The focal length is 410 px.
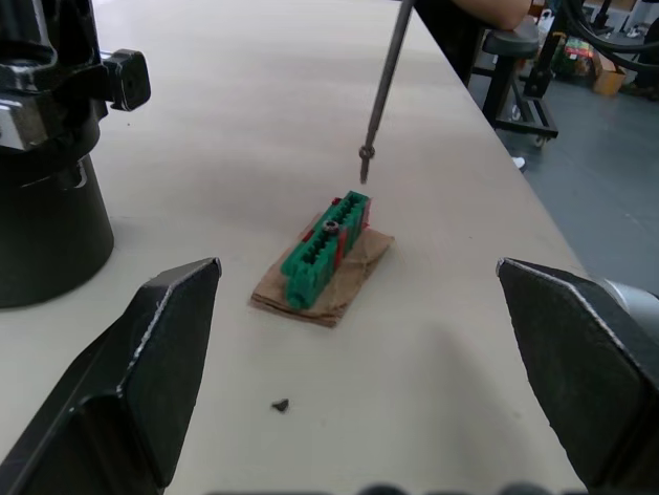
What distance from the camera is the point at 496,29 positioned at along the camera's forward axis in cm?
76.2

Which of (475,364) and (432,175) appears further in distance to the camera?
(432,175)

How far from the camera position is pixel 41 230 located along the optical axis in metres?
0.105

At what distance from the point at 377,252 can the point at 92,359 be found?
9.6 centimetres

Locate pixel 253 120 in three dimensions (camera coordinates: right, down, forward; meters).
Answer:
(-0.041, -0.068, 0.220)

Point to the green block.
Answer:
[325, 249]

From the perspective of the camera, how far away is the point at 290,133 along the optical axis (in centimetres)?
21.0

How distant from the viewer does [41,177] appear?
96 mm

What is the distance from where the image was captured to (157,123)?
0.686ft

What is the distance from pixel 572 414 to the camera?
0.235 feet

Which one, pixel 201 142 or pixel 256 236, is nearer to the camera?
pixel 256 236

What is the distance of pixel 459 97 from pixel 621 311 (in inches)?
9.30

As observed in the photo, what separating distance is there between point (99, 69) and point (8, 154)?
2.7cm

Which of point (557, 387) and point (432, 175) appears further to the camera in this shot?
point (432, 175)

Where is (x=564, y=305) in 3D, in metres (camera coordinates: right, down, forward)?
(0.042, 0.010, 0.074)

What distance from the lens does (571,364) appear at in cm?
7.2

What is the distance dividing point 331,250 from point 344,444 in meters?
0.053

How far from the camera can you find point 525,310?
87 mm
